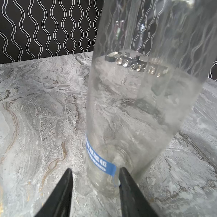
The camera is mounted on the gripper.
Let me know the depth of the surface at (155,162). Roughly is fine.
8 in

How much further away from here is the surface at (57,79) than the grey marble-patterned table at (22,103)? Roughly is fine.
4 in

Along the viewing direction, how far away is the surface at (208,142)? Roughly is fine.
10 in

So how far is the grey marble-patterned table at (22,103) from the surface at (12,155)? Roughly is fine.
5 in

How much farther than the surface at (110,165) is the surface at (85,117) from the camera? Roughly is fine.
6 in

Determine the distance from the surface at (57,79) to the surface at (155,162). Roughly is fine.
13 in

